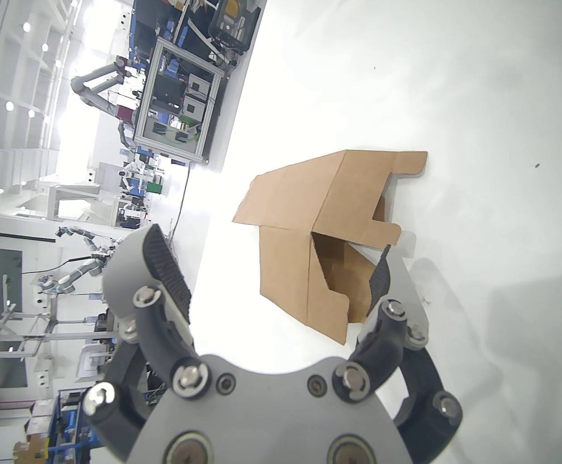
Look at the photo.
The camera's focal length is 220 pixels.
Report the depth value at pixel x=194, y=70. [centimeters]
272 centimeters or so.
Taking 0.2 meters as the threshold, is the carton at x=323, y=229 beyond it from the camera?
No
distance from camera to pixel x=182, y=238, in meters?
3.50 meters.
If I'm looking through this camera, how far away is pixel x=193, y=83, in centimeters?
Estimated at 259 centimeters.
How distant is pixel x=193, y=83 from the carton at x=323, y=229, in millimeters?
That's roughly 3252 millimeters.
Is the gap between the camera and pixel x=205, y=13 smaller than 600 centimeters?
Yes
